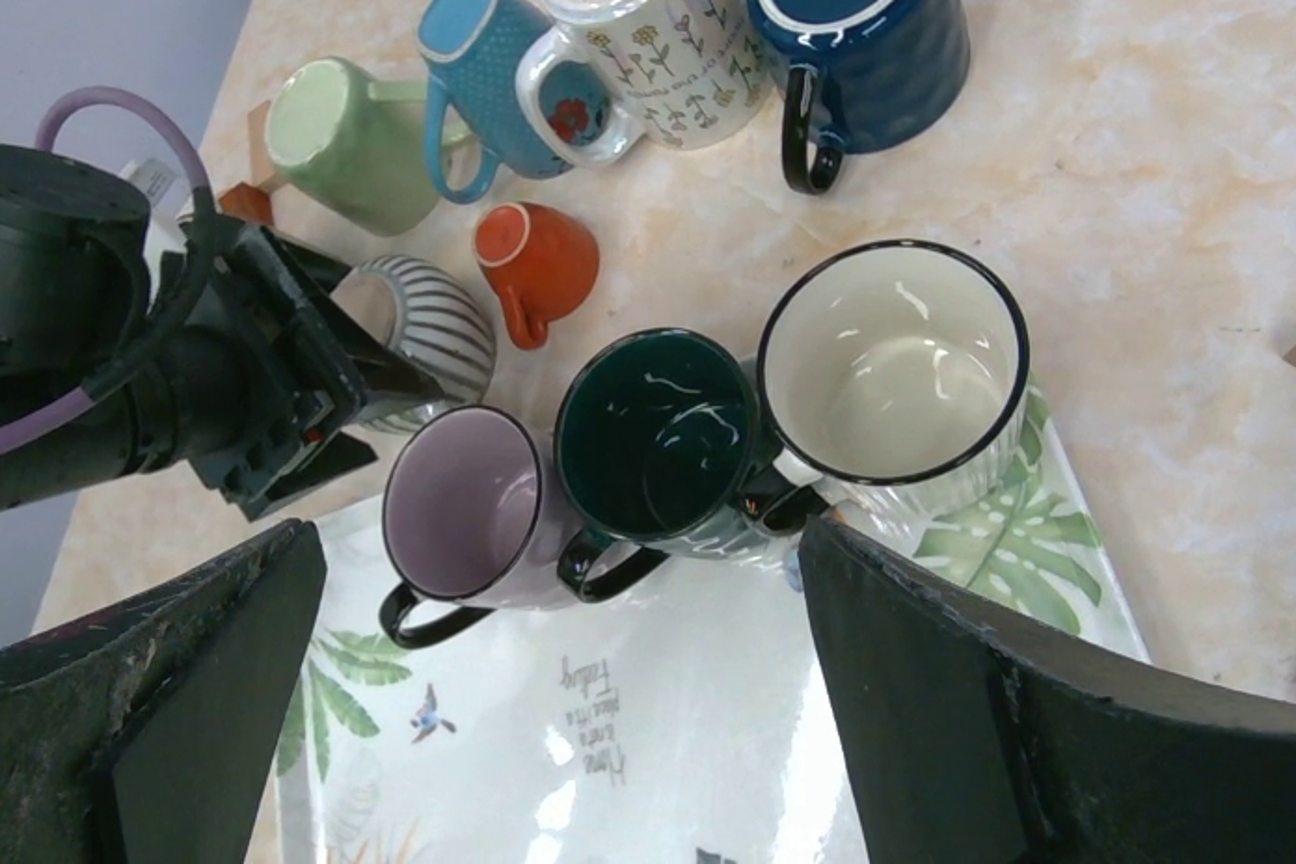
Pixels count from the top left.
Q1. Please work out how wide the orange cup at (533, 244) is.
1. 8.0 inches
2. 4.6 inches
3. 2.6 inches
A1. 3

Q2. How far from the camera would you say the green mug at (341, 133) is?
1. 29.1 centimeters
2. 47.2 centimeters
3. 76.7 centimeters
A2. 2

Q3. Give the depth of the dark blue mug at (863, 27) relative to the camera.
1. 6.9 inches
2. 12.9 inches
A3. 2

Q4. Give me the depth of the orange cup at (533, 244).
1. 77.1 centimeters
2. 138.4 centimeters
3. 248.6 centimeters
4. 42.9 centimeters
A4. 4

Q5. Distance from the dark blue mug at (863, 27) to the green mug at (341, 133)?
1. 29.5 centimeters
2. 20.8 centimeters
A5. 1

